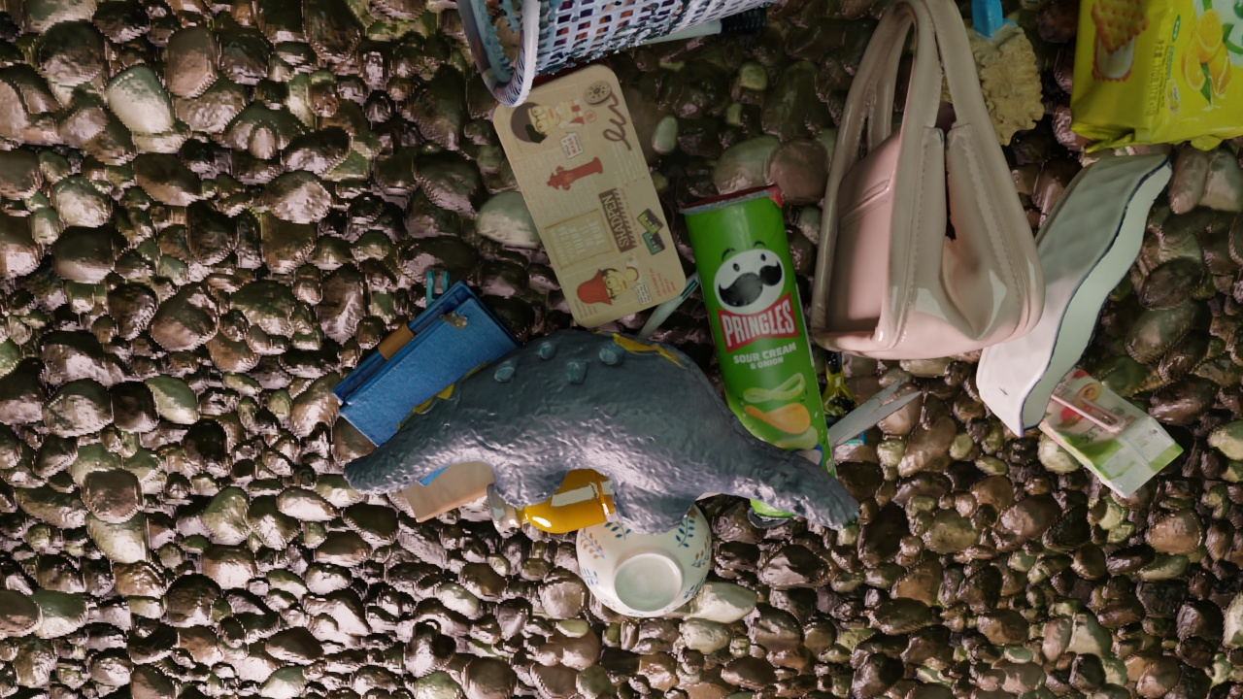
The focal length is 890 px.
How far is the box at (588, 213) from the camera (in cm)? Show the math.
Opposite edges: (547, 82), (636, 313)
Physical size across the view ~ 17.3 cm
Size in pixels = sqrt((636 - 547)**2 + (313 - 82)**2) = 248 px
Depth = focal length * physical size / size in pixels = 890 * 17.3 / 248 = 62.1 cm
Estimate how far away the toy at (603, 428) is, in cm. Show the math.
Opposite edges: (371, 451), (855, 523)
Physical size across the view ~ 33.8 cm
Size in pixels = sqrt((855 - 371)**2 + (523 - 451)**2) = 489 px
Depth = focal length * physical size / size in pixels = 890 * 33.8 / 489 = 61.5 cm
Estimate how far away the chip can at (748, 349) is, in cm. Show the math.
Opposite edges: (773, 187), (833, 475)
Physical size across the view ~ 21.3 cm
Size in pixels = sqrt((833 - 773)**2 + (475 - 187)**2) = 294 px
Depth = focal length * physical size / size in pixels = 890 * 21.3 / 294 = 64.5 cm
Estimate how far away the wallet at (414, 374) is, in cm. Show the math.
Opposite edges: (351, 425), (492, 312)
Physical size across the view ~ 13.5 cm
Size in pixels = sqrt((492 - 351)**2 + (425 - 312)**2) = 181 px
Depth = focal length * physical size / size in pixels = 890 * 13.5 / 181 = 66.4 cm
